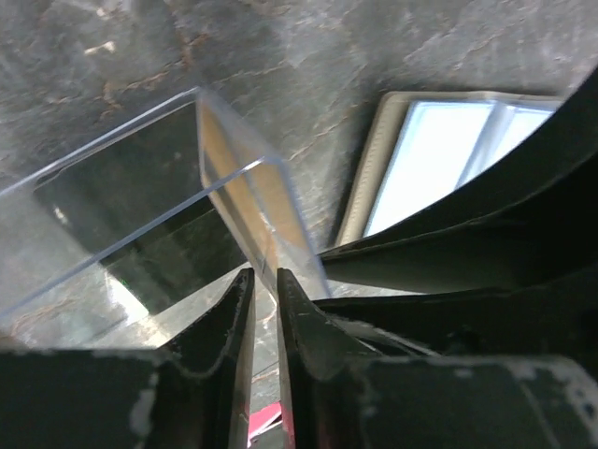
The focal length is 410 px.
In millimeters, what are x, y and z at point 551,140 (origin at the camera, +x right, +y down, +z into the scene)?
(55, -18, 92)

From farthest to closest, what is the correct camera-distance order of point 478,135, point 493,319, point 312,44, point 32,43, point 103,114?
point 478,135 > point 312,44 > point 103,114 > point 32,43 > point 493,319

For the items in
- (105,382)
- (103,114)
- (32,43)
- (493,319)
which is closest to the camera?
(105,382)

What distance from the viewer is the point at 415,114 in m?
0.195

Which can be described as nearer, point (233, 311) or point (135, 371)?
point (135, 371)

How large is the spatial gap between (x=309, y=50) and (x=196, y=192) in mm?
75

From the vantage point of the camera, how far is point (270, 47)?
0.154m

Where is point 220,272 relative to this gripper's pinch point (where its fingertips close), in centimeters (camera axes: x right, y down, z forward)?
(-2.9, 0.6, 6.0)

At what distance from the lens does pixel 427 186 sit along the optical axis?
0.236 metres

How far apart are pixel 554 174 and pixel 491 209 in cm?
1.9

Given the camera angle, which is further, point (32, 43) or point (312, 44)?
point (312, 44)

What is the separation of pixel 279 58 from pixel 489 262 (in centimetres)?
10.5

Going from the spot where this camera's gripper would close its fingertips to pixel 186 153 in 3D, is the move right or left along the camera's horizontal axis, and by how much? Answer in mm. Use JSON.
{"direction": "left", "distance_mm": 33}

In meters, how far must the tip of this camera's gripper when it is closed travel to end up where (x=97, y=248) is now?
0.076

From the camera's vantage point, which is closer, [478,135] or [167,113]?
[167,113]

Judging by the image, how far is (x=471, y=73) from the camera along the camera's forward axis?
0.213 m

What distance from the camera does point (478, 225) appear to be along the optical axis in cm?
10.8

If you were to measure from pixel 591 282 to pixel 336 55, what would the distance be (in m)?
0.131

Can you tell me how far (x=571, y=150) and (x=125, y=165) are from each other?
139mm

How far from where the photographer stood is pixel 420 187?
0.768 ft

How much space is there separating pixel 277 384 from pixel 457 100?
0.763 ft

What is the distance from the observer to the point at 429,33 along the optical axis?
18.5 cm

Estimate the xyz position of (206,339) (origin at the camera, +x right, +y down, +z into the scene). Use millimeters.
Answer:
(-19, 24, 82)

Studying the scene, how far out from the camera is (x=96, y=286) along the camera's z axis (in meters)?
0.178

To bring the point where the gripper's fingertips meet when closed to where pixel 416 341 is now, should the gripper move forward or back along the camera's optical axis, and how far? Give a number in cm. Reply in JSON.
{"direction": "back", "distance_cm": 3.8}

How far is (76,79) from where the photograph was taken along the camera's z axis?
127mm

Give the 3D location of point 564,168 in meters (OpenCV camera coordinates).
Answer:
(0.053, -0.011, 0.085)
